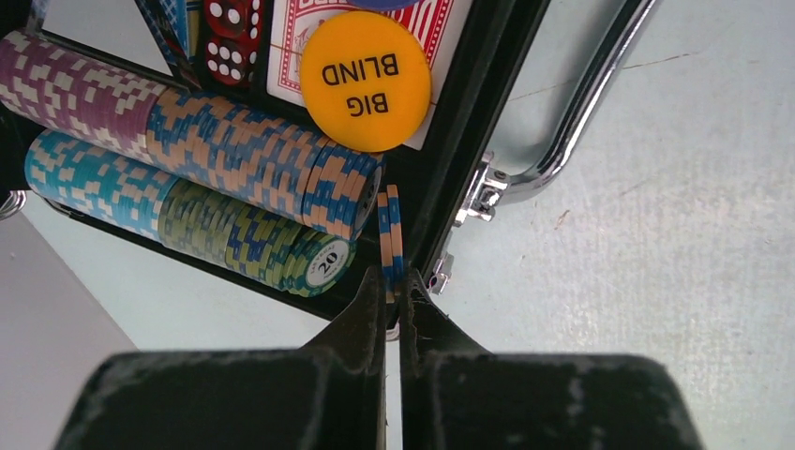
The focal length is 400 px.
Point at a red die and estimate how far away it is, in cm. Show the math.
Pixel: (230, 58)
Endpoints: (205, 55), (252, 69)
Apparent size = sqrt((252 - 205)**2 + (69 - 55)**2) = 49 px
Physical size ~ 1.9 cm
Distance = focal length * physical size / apparent size = 400 * 1.9 / 49 = 15.5 cm
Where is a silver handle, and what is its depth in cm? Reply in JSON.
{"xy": [528, 183], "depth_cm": 16.5}
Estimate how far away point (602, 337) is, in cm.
21.7
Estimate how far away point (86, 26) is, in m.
0.151
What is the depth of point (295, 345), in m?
0.288
